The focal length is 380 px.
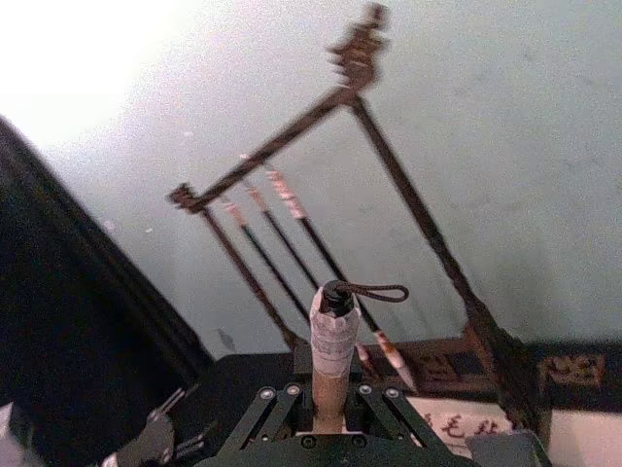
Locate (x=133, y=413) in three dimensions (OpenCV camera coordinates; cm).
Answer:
(-44.7, 46.0, 96.9)

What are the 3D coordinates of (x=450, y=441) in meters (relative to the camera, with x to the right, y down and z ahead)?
(0.143, 0.209, 0.382)

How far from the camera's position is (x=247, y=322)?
0.85 metres

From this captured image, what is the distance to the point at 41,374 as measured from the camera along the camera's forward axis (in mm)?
885

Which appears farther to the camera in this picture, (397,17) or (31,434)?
(31,434)

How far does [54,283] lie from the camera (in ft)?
3.13

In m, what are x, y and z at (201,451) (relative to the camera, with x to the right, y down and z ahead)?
(-0.129, 0.263, 0.458)

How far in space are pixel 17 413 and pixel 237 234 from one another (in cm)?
38.3

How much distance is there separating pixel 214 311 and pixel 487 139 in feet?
2.45

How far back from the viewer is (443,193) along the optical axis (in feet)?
1.32

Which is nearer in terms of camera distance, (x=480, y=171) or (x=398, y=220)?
(x=480, y=171)

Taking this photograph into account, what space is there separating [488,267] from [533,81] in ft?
0.65

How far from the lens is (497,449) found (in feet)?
0.91

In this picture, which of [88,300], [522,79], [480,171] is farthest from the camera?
[88,300]

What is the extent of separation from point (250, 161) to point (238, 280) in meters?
0.45

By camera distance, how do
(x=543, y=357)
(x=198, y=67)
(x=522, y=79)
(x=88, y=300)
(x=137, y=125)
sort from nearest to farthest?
(x=522, y=79) < (x=543, y=357) < (x=198, y=67) < (x=137, y=125) < (x=88, y=300)

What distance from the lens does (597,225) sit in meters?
0.33

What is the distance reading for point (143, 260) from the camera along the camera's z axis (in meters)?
1.00

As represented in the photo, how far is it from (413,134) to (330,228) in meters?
0.19

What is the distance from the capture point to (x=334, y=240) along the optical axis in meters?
0.54

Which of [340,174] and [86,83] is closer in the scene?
[340,174]

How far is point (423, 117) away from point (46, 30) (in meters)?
0.70

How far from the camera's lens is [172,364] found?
1042 millimetres
